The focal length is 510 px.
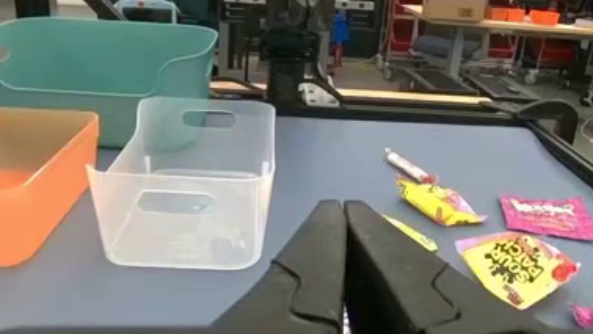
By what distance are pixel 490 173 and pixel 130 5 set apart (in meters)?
2.429

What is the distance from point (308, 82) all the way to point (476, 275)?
1.428 ft

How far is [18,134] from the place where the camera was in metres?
0.518

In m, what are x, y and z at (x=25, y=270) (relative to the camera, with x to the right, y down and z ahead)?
(-0.202, 0.077, 0.383)

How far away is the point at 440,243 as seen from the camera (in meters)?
0.456

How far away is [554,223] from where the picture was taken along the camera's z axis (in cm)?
49.6

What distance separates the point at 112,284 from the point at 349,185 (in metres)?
0.268

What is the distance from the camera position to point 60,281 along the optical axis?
37.5 centimetres

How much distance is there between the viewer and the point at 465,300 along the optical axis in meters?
0.066

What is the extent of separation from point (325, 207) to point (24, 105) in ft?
1.822

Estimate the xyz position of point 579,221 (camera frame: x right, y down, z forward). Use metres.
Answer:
(0.276, 0.053, 0.498)

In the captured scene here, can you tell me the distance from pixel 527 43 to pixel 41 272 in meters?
4.460

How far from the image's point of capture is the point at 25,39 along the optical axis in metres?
0.666

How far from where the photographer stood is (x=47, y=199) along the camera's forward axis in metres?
0.410

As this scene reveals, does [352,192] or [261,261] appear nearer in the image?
[261,261]

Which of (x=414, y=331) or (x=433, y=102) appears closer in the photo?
(x=414, y=331)

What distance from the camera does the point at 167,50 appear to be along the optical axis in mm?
705

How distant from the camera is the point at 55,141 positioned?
522 mm

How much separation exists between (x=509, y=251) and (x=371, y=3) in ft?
1.068

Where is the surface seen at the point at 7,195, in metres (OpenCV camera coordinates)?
(-0.201, 0.019, 0.354)

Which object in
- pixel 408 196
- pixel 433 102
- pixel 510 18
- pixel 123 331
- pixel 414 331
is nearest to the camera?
pixel 123 331

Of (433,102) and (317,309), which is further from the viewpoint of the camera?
(433,102)

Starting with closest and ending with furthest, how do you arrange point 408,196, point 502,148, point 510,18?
point 408,196 → point 502,148 → point 510,18
